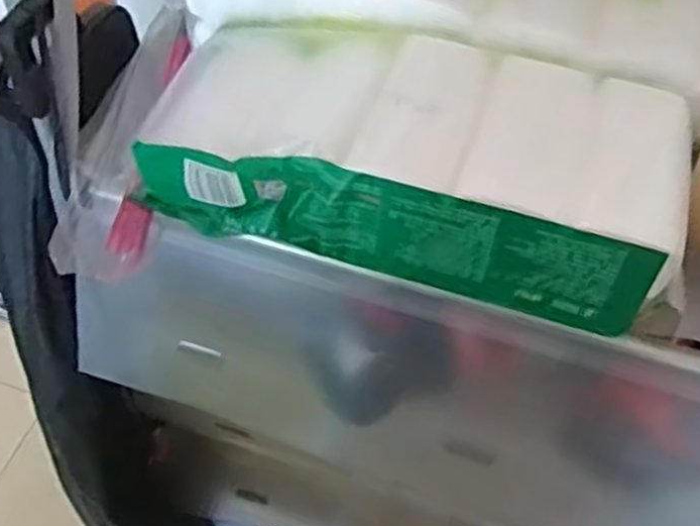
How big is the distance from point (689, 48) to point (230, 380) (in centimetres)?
39.7

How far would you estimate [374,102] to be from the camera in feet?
1.609

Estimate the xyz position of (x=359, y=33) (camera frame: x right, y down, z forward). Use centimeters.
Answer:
(0.7, -15.8, 55.3)

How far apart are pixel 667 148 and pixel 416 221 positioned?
156 mm

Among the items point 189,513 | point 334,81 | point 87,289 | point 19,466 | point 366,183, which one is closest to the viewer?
point 366,183

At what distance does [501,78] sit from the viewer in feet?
1.660

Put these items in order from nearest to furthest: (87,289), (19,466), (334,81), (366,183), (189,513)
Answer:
(366,183)
(334,81)
(87,289)
(189,513)
(19,466)

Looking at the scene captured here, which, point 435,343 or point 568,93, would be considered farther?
point 435,343

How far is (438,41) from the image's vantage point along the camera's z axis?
530mm

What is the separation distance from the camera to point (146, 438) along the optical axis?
80.5 centimetres

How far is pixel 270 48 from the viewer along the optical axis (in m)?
0.557

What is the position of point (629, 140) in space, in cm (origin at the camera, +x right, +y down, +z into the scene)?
(16.5, -7.2, 47.3)

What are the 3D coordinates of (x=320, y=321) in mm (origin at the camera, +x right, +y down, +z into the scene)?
(-22, 43, 579)

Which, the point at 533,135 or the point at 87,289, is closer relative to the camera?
the point at 533,135

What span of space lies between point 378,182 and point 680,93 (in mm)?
205

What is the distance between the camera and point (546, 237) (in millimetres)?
443

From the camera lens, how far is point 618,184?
1.485ft

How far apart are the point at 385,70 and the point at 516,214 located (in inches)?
5.49

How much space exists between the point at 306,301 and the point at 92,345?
178 millimetres

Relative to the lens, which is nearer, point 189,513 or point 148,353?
point 148,353

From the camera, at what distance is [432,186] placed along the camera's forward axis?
1.472ft

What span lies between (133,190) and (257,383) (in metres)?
0.178

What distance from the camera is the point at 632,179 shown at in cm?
45.4
